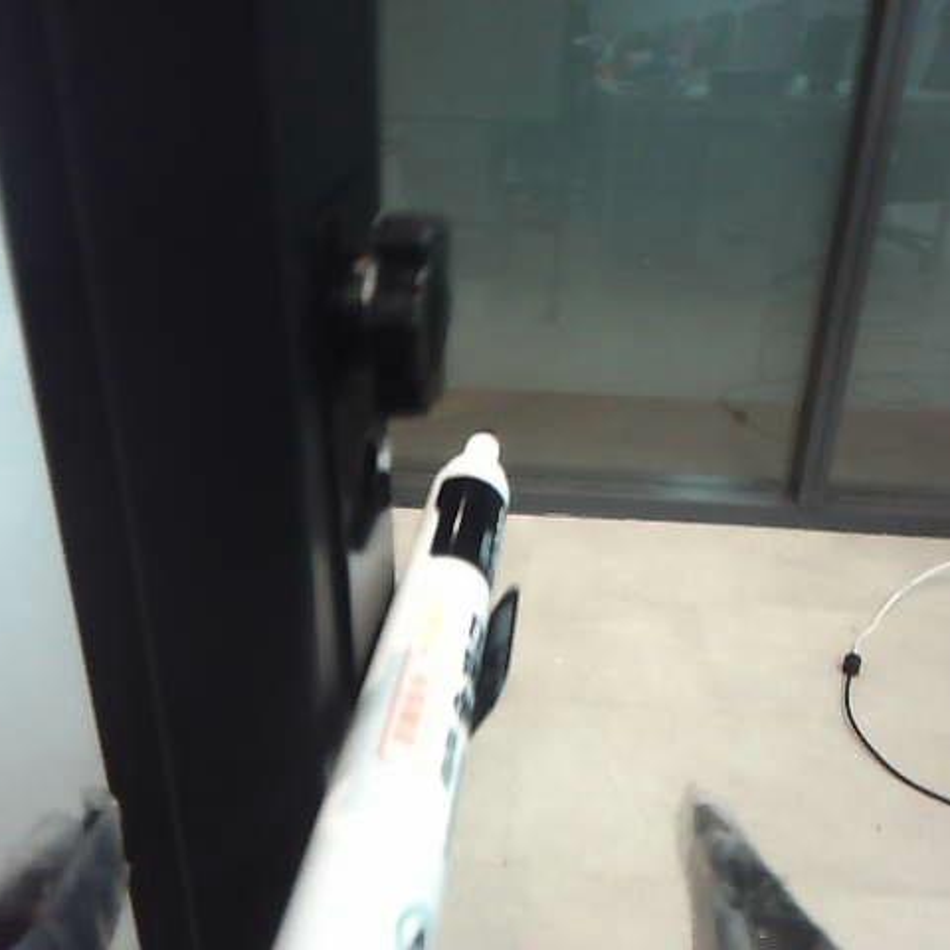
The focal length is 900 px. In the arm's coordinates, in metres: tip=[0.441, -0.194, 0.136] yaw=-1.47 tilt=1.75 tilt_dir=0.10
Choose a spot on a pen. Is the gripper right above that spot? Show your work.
Pen: pixel (418, 735)
Where the gripper would land: (401, 871)
Gap right in the picture ≈ 0.000 m
Gap up in the picture ≈ 0.018 m
Picture right, in the arm's axes = (cos(yaw), sin(yaw)) = (cos(-1.47), sin(-1.47)) = (0.101, -0.995)
Picture up, in the arm's axes = (-sin(yaw), cos(yaw)) = (0.995, 0.101)
Move = gap right × picture right + gap up × picture up = 0.000 × (0.101, -0.995) + 0.018 × (0.995, 0.101) = (0.018, 0.002) m
Goal = tip + move = (0.441, -0.194) + (0.018, 0.002) = (0.459, -0.192) m
Length of the move = √(0.018² + 0.002²) = 0.018 m
Lined up (within 0.02 m)? 0.018 < 0.02, so yes
